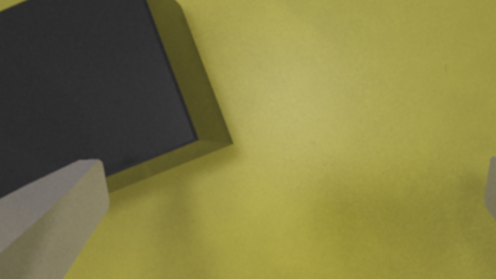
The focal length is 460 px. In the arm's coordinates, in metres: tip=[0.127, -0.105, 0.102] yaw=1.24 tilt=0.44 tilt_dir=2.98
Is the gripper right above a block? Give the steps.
Block: pixel (86, 86)
Spot straight below the gripper: (306, 172)
Offset right in the image ≈ -0.056 m
Offset up in the image ≈ 0.025 m
Image right, in the arm's axes = (cos(yaw), sin(yaw)) = (cos(1.24), sin(1.24)) = (0.325, 0.946)
Image up, in the arm's axes = (-sin(yaw), cos(yaw)) = (-0.946, 0.325)
Move = offset right * image right + offset up * image up = -0.056 * (0.325, 0.946) + 0.025 * (-0.946, 0.325) = (-0.042, -0.045) m
Target = tip + move = (0.127, -0.105) + (-0.042, -0.045) = (0.085, -0.150) m
Distance to move = sqrt((-0.042)^2 + (-0.045)^2) = 0.062 m
Lined up (within 0.02 m)? 0.062 >= 0.02, so no
